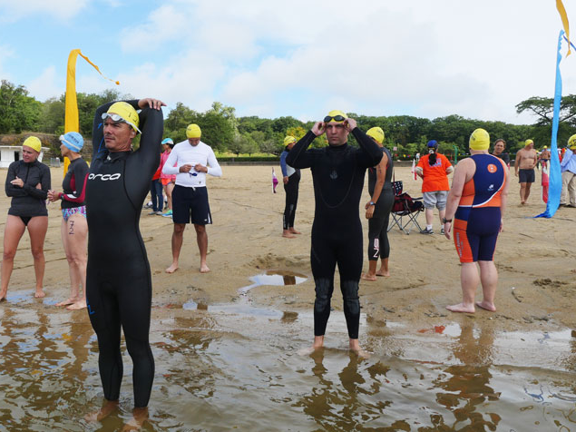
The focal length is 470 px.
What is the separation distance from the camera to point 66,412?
3158mm

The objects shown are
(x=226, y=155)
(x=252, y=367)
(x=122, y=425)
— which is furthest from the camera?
(x=226, y=155)

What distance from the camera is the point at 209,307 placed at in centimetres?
575

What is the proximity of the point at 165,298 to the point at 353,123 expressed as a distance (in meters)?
3.45

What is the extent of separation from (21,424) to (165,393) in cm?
96

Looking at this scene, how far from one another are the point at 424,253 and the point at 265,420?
231 inches

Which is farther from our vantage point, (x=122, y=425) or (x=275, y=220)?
(x=275, y=220)

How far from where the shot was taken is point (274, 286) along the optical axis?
657 cm

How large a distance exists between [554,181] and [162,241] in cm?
899

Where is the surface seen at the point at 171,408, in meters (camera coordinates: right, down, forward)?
(-0.82, 1.35, 3.24)

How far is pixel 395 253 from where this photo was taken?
8360 mm

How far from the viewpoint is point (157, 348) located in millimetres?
4351

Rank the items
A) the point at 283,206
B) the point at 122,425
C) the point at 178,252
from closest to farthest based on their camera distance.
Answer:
the point at 122,425 < the point at 178,252 < the point at 283,206

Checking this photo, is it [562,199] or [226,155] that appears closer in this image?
[562,199]

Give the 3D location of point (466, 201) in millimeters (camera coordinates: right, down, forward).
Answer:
(2034, -160, 5382)

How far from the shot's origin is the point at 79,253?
18.0 feet

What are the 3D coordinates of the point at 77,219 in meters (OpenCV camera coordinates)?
(-2.48, 0.04, 5.40)

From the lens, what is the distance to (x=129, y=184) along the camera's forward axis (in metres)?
2.98

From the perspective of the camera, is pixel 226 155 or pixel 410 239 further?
pixel 226 155

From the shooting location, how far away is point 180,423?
3054mm

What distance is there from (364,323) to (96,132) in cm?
343

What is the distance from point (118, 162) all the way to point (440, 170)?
27.4 feet

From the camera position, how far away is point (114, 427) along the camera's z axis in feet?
9.76
